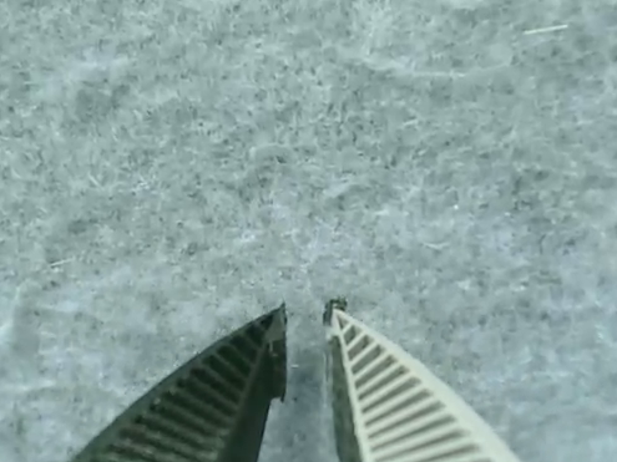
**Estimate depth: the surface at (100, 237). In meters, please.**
0.134 m

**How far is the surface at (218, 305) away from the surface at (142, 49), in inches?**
2.5 in

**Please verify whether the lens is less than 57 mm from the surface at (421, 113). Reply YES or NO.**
NO

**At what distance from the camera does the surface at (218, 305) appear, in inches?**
5.1 in

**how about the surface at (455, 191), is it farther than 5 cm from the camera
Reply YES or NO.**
YES

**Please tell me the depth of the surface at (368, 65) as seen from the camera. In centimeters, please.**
12.4 cm

